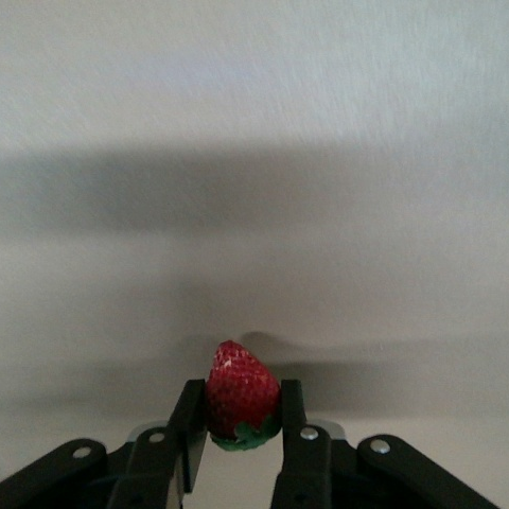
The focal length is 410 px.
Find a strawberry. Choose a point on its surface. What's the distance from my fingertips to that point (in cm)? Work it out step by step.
Where the fingertips would meet: at (243, 405), depth ≈ 16.4 cm
Strawberry: at (241, 387), depth ≈ 14.1 cm
Ahead = object depth - fingertip depth = 14.1 - 16.4 = -2.3 cm
Right of the fingertips ≈ 0.1 cm
Down from the fingertips ≈ -1.4 cm
Straight-line distance = sqrt(ahead^2 + right^2 + down^2) = sqrt((-2.3)^2 + 0.1^2 + (-1.4)^2) = 2.7 cm
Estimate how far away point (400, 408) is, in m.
0.162
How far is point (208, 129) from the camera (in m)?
0.132
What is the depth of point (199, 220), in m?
0.141
